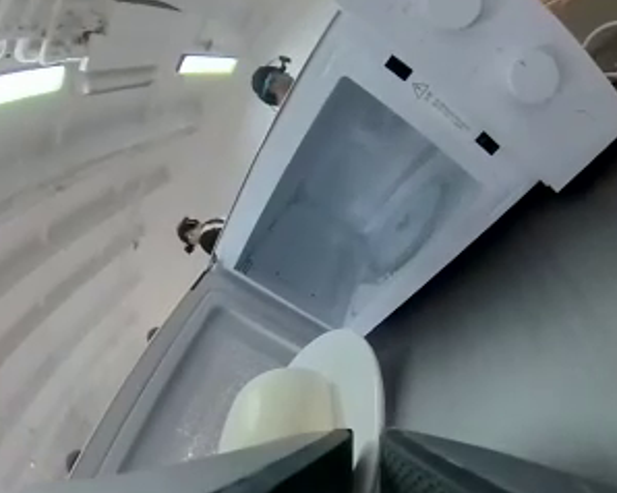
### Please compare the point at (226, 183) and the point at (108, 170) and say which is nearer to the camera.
the point at (108, 170)

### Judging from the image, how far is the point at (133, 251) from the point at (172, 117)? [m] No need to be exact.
2.3 meters

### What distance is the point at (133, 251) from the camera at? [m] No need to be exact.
5.1 meters

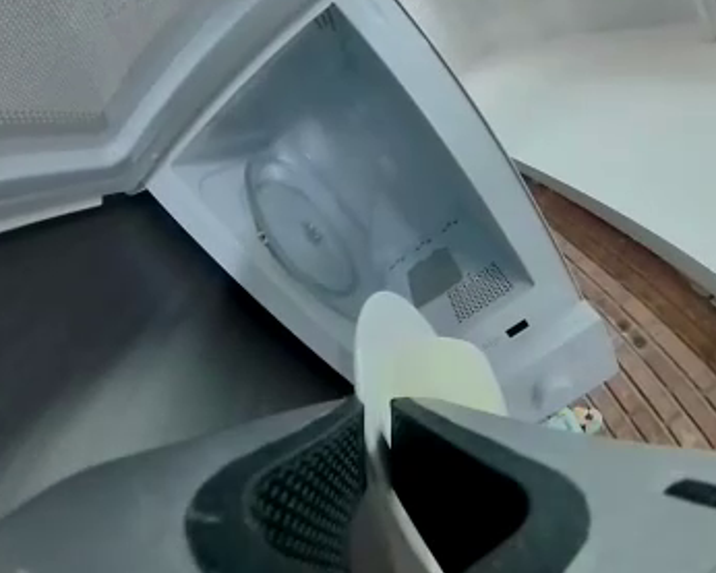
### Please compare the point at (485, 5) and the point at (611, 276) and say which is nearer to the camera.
the point at (611, 276)

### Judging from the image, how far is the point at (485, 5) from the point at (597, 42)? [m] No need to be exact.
2.2 meters

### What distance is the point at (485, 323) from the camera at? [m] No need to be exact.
0.3 meters

